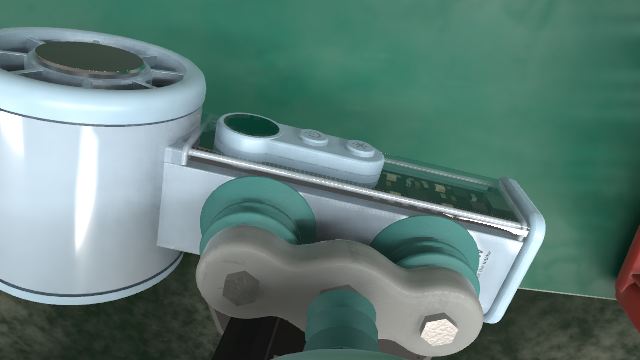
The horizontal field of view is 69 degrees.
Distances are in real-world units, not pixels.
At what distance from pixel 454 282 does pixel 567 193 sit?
0.815 ft

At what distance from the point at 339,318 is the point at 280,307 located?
1.9 centimetres

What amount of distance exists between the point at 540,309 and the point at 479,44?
1154mm

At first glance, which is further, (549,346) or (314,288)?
(549,346)

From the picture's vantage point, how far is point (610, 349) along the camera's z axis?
1261 mm

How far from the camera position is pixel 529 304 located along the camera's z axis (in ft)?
4.060

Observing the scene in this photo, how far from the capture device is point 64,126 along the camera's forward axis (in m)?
0.105

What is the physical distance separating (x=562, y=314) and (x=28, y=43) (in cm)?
137.9

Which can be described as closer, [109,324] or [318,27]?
[318,27]

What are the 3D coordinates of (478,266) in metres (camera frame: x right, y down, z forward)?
(0.046, 0.025, 0.134)

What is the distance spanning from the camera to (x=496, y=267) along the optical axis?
0.439 feet

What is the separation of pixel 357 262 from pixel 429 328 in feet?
0.079

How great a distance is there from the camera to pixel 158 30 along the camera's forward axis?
310mm

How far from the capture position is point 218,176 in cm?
12.4

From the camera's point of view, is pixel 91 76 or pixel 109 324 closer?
pixel 91 76

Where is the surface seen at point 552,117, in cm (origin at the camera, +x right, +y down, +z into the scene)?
(14.9, -4.0, 29.8)

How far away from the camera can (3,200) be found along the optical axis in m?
0.114

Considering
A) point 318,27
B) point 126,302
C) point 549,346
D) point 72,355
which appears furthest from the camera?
point 72,355

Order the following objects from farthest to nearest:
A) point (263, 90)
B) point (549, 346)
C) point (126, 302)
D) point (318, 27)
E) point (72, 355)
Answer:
point (72, 355), point (126, 302), point (549, 346), point (263, 90), point (318, 27)

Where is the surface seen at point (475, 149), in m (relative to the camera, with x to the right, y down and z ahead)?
(0.105, -0.021, 0.313)

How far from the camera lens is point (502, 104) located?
0.979 feet

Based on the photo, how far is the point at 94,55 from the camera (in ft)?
0.418

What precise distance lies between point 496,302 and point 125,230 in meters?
0.108
